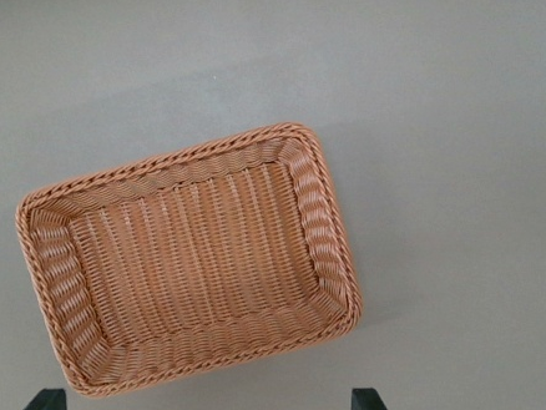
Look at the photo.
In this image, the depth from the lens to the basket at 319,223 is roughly 55 cm.
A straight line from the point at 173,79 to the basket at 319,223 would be 24 cm long.
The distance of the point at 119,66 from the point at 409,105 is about 34 cm.
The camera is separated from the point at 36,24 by 55 cm.
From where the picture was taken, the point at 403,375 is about 61 cm away.
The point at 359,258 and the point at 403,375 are 16 cm apart.
